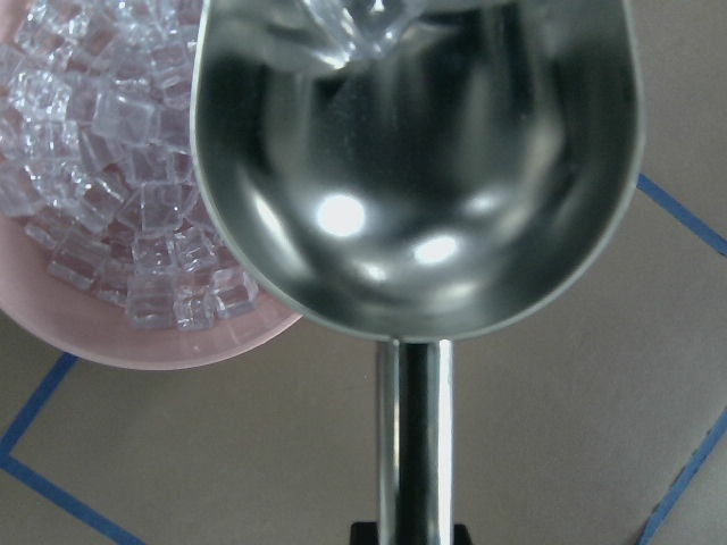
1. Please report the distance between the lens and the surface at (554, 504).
36.7 cm
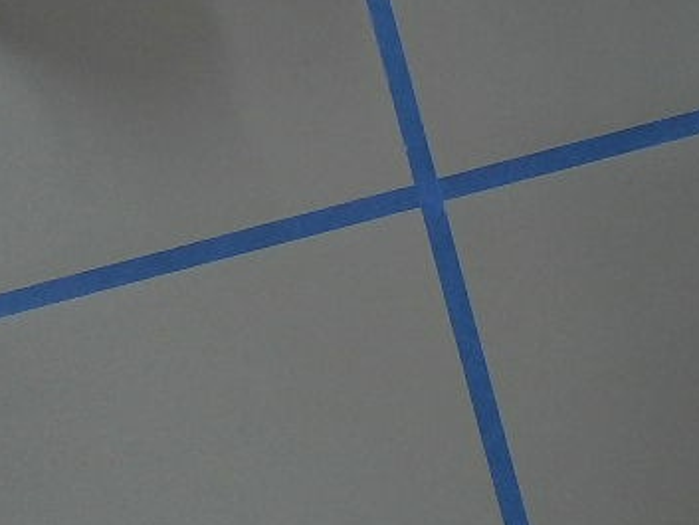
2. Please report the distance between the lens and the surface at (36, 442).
39.2 cm
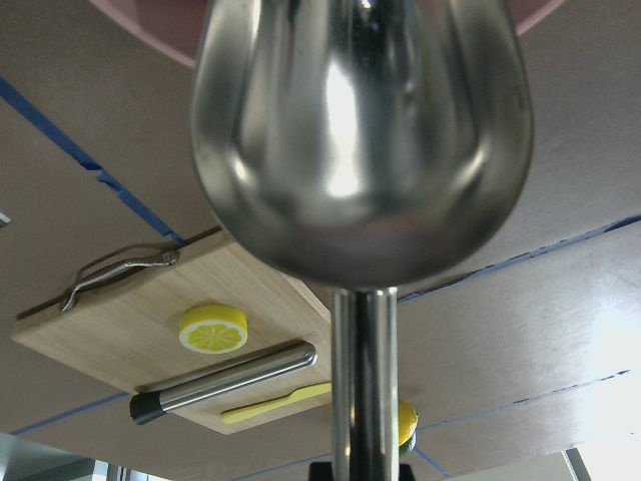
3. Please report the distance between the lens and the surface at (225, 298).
39.3 cm
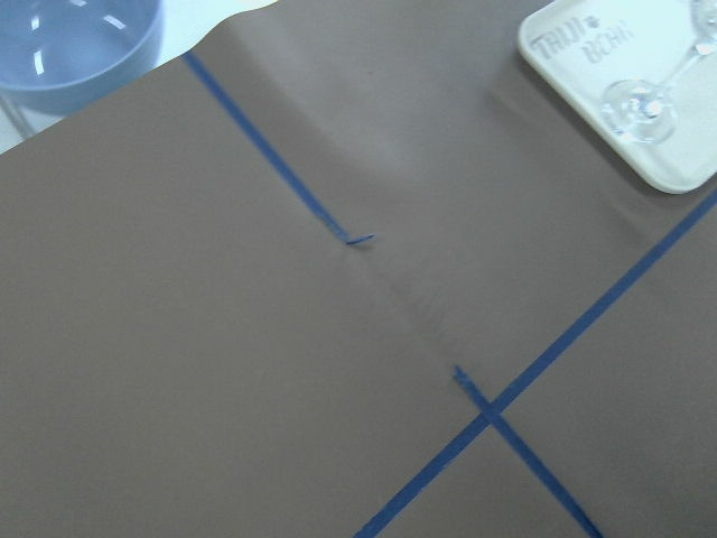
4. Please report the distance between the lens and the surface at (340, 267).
39.7 cm
